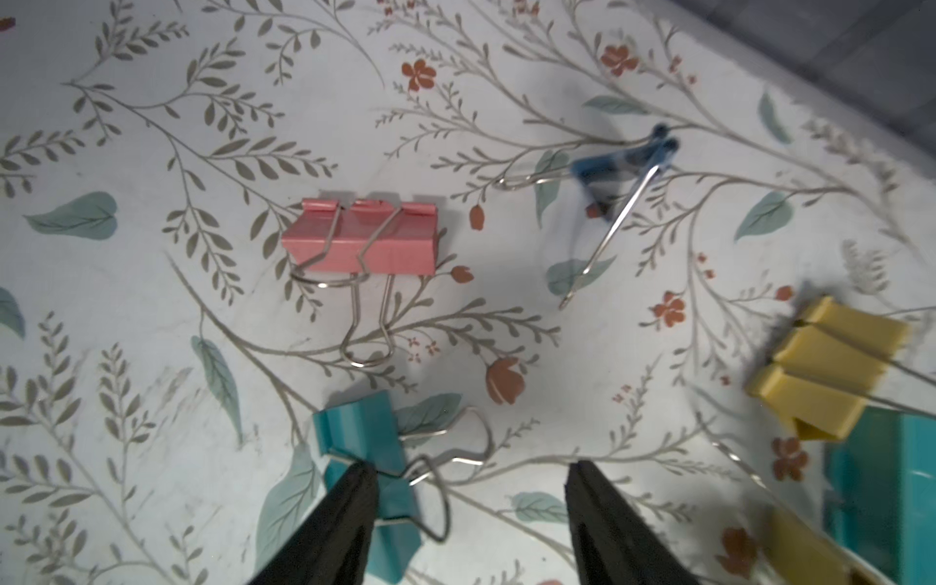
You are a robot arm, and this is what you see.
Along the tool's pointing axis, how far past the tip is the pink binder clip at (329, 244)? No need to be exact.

4 centimetres.

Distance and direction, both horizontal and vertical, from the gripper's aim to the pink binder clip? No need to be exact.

Left: 5 centimetres, then up: 5 centimetres.

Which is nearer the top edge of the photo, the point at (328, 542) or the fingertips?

The fingertips.

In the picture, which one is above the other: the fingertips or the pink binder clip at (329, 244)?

The pink binder clip at (329, 244).

